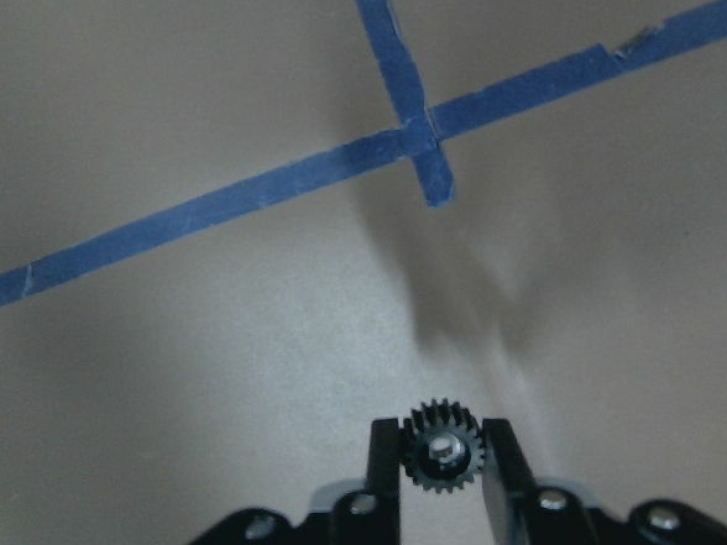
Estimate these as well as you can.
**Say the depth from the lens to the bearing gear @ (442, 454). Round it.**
I'd estimate 15cm.

